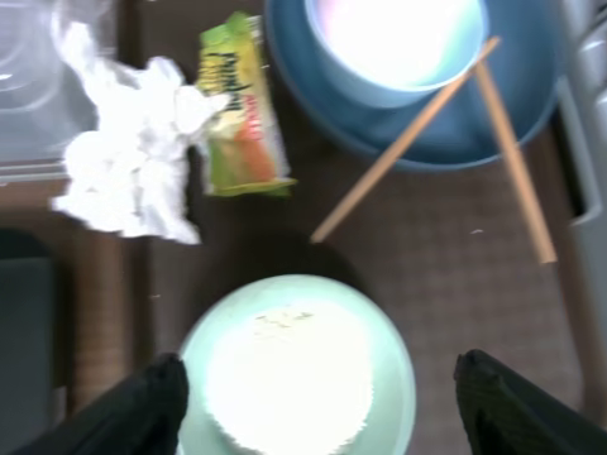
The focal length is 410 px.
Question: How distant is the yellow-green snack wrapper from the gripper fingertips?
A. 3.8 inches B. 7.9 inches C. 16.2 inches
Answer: B

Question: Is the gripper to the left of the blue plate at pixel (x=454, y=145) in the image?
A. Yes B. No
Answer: A

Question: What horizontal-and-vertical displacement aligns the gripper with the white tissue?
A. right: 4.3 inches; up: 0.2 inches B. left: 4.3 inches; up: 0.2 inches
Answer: B

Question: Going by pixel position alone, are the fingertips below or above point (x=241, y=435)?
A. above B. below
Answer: A

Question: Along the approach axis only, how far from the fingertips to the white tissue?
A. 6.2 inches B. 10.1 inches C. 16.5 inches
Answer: A

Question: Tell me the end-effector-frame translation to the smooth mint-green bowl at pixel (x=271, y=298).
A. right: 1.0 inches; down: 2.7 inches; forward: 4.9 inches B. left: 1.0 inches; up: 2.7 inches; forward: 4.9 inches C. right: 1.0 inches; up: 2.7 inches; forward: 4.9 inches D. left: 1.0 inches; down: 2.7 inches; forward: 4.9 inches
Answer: D

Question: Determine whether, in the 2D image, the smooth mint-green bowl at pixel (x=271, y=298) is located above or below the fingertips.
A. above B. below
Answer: A

